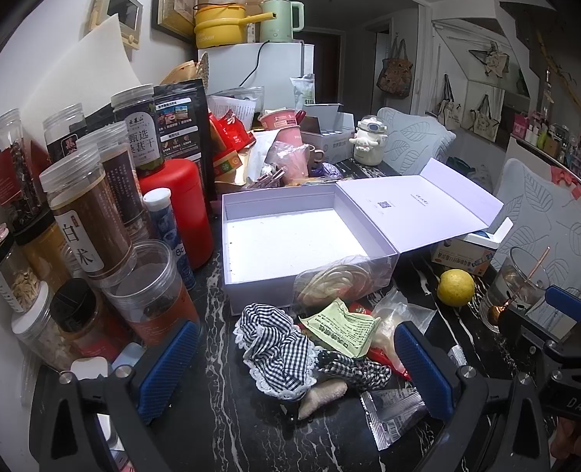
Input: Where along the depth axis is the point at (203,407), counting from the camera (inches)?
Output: 7.1 inches
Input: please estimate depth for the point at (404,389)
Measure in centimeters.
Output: 19.5 centimeters
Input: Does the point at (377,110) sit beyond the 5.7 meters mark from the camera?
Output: no
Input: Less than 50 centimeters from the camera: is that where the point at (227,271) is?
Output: yes
